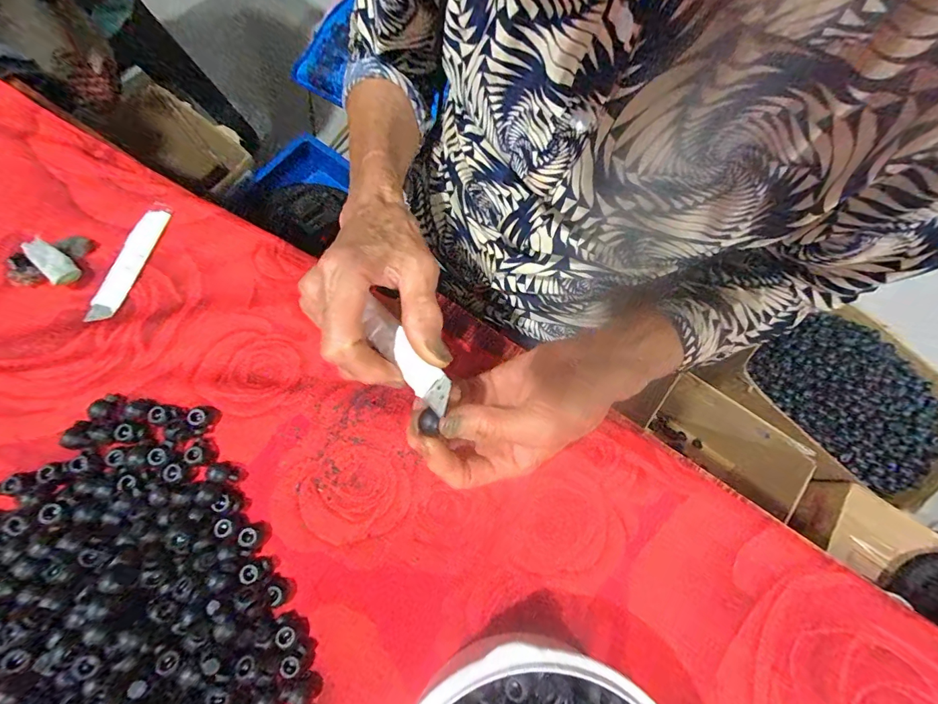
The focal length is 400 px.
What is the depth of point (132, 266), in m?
0.322
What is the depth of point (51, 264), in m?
0.300
